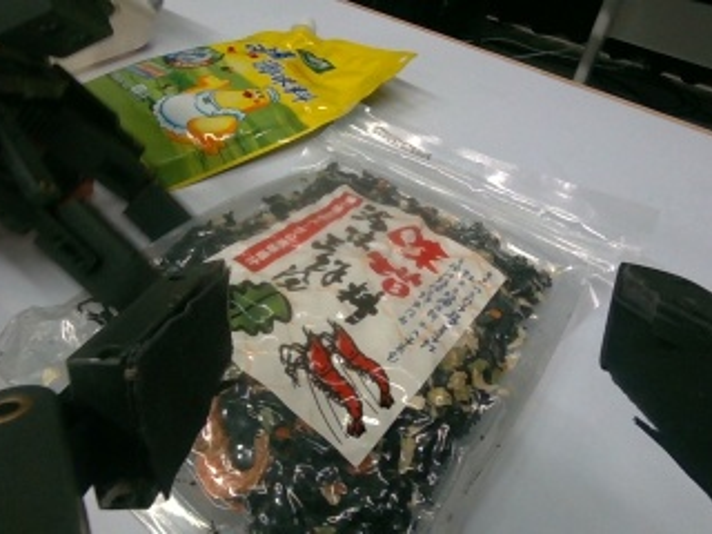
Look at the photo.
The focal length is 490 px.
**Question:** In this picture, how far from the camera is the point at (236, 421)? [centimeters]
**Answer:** Approximately 15.1 cm

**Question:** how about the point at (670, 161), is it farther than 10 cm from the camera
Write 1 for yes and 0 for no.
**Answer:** 1

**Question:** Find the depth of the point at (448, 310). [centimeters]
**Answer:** Approximately 19.8 cm

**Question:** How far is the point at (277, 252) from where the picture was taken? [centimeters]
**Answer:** Approximately 20.7 cm

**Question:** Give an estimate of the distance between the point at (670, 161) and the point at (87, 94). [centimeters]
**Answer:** Approximately 35.4 cm

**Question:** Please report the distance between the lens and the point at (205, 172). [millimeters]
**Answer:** Approximately 281 mm

